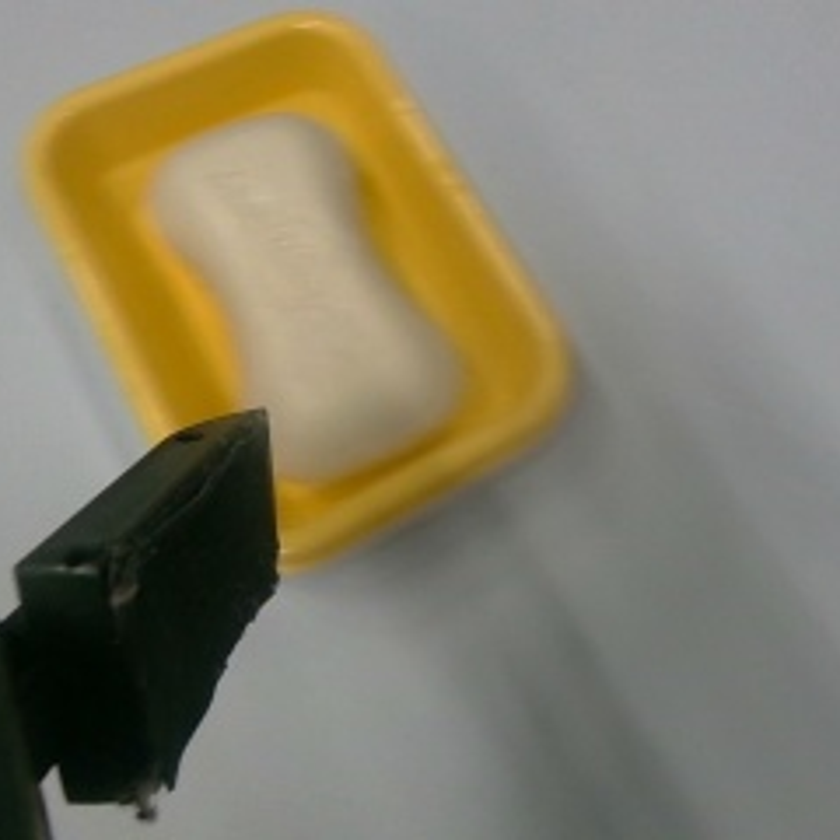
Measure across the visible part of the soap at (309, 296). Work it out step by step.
Actual span ≈ 8.8 cm
Endpoints: (226, 126), (387, 456)
Span in pixels = √((387 - 226)² + (456 - 126)²) = 367 px
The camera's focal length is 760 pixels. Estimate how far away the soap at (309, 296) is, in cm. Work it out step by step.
Distance = focal length × actual span / span in pixels = 760 × 8.8 / 367 = 18.2 cm
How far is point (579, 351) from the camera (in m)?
0.220
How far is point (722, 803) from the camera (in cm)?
18.9
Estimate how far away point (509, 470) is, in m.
0.207
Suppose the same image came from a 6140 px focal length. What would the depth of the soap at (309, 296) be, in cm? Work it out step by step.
Distance = focal length × actual span / span in pixels = 6140 × 8.8 / 367 = 147.2 cm
